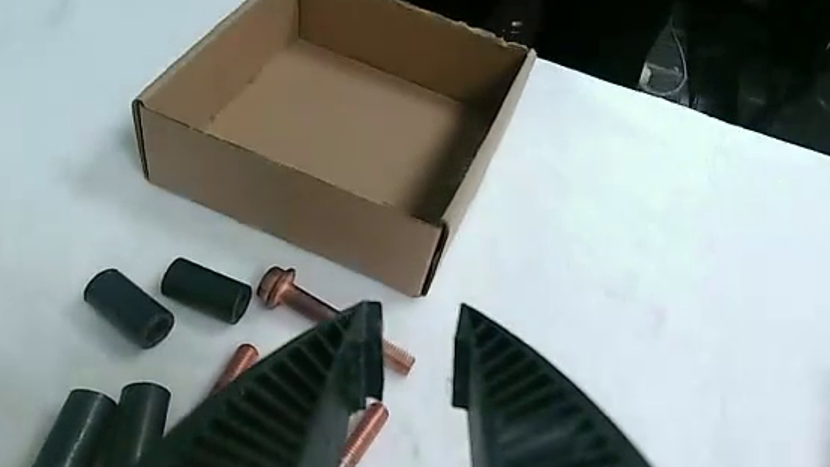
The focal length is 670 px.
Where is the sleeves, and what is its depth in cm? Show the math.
Pixel: (128, 308)
Opposite edges: (91, 278), (164, 337)
Span in the image = √((164 - 91)² + (337 - 278)²) = 94 px
Physical span ≈ 3.7 cm
Distance = focal length × physical span / span in the image = 670 × 3.7 / 94 = 26.4 cm
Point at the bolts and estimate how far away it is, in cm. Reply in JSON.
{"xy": [302, 296], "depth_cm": 29.6}
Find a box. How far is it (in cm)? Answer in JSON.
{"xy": [287, 201], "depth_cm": 30.1}
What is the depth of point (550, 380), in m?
0.109
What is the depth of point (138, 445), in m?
0.238
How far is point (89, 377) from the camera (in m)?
0.264
